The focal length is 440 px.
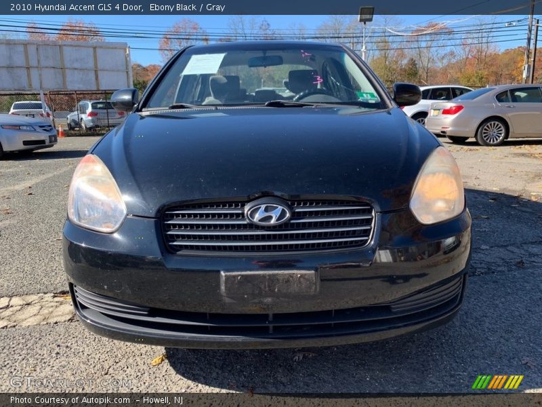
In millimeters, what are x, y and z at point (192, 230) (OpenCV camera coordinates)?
(-309, 108, 1727)

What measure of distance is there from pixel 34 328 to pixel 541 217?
4575 mm

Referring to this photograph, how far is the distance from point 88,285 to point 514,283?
267 cm

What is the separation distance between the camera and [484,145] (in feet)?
34.8

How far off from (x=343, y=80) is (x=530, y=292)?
1.87 meters

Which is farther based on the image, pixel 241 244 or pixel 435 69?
pixel 435 69

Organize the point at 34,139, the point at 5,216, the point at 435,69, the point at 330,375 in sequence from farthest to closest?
1. the point at 435,69
2. the point at 34,139
3. the point at 5,216
4. the point at 330,375

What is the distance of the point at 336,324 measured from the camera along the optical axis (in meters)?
1.74

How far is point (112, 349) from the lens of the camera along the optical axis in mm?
2256

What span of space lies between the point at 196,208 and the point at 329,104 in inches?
54.8

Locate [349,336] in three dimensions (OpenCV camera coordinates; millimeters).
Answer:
(306, 519, 1713)

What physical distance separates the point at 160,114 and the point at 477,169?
6258mm

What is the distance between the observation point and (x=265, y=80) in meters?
3.09

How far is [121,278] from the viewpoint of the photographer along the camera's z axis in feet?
5.65

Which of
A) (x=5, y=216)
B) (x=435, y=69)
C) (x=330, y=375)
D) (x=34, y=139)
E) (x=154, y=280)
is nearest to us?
(x=154, y=280)

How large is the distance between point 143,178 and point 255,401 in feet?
3.47

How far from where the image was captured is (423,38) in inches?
1670

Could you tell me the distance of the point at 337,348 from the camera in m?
2.26

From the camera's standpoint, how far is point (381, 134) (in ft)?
6.95

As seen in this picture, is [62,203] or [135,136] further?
[62,203]

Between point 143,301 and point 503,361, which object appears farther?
point 503,361

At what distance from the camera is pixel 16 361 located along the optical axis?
2145 millimetres

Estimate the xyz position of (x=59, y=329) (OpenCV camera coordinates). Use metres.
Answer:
(-1.19, 0.71, 2.46)
